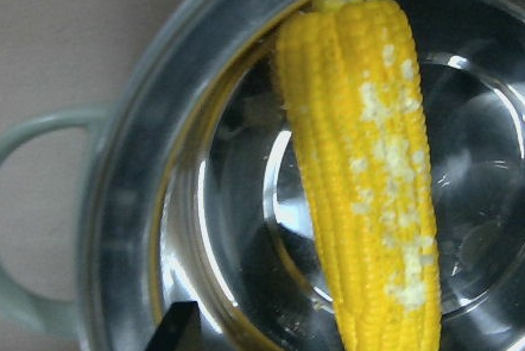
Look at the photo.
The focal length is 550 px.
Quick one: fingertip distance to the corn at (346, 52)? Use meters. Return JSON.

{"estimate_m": 0.082}

